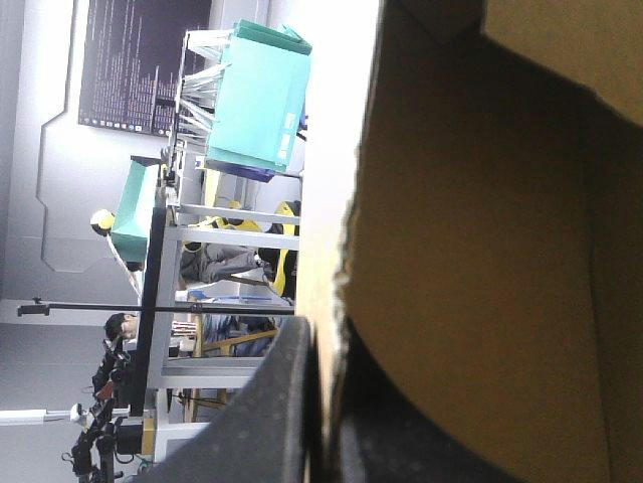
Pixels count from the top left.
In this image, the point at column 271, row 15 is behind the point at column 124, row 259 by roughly 135 cm.
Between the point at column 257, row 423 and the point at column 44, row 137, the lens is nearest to the point at column 257, row 423.
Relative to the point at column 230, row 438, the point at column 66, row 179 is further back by 242 cm.
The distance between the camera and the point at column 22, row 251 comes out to 246 cm.
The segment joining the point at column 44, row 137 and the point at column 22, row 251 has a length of 57 cm.
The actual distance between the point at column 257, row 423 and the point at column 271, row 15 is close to 280 cm.
